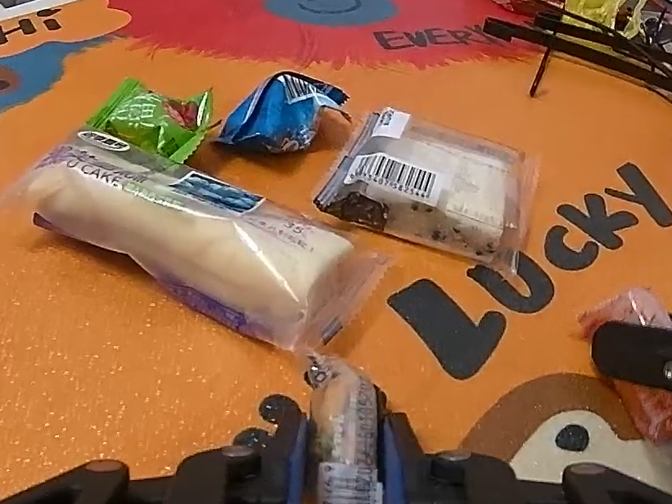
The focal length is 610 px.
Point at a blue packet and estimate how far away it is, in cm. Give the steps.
Position in the image: (275, 120)
Edge pixels: (250, 152), (315, 78)
Size in the image = √((315 − 250)² + (152 − 78)²) = 98 px
True size ≈ 4.3 cm
Distance = focal length × true size / size in the image = 610 × 4.3 / 98 = 26.8 cm
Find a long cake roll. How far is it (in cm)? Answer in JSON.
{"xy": [189, 235], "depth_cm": 18.5}
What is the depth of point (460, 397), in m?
0.19
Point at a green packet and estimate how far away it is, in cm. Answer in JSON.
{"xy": [152, 116], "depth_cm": 23.7}
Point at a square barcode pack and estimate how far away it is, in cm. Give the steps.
Position in the image: (435, 190)
Edge pixels: (341, 155), (527, 220)
Size in the image = √((527 − 341)² + (220 − 155)²) = 197 px
True size ≈ 7.5 cm
Distance = focal length × true size / size in the image = 610 × 7.5 / 197 = 23.2 cm
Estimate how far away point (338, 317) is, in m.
0.19
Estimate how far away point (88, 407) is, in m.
0.17
